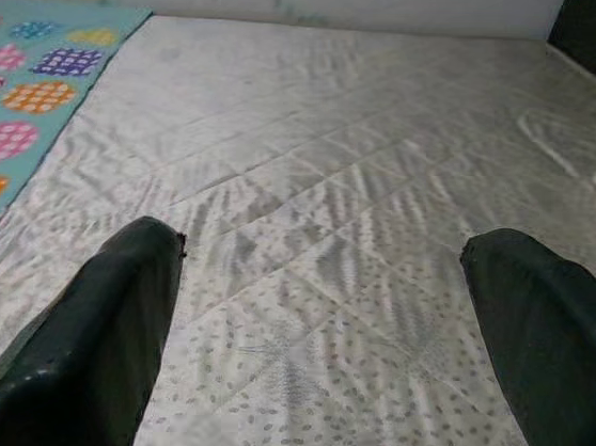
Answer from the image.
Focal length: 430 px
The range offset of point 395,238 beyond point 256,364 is 0.168 m.
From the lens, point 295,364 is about 0.460 m away.
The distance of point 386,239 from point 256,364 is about 0.266 m.
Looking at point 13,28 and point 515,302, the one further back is point 13,28.
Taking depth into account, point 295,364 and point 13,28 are 1.125 m apart.
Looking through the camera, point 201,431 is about 0.400 m away.
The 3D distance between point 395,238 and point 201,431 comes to 0.363 m.
